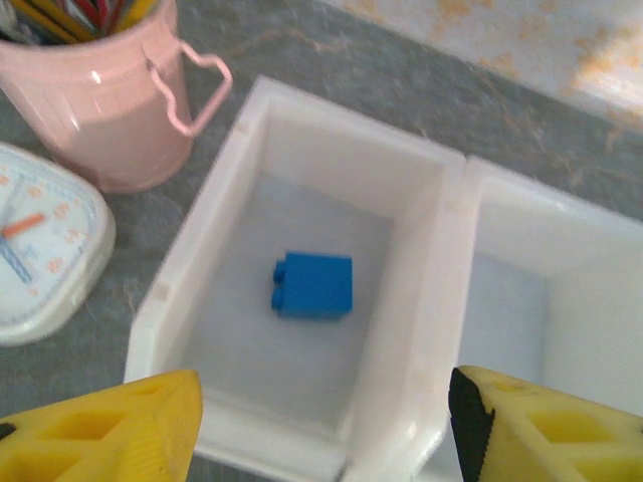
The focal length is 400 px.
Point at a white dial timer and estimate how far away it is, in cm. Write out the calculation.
Pixel: (40, 251)
Endpoints: (58, 166), (58, 328)
Size in the image = 328 − 166 = 162 px
True size ≈ 8.6 cm
Distance = focal length × true size / size in the image = 400 × 8.6 / 162 = 21.2 cm
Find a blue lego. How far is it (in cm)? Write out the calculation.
Pixel: (313, 286)
Endpoints: (310, 318), (315, 253)
Size in the image = √((315 − 310)² + (318 − 253)²) = 65 px
True size ≈ 3.7 cm
Distance = focal length × true size / size in the image = 400 × 3.7 / 65 = 22.8 cm
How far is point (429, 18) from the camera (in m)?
0.365
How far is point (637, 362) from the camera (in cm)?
19.4
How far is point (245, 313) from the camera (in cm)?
23.6
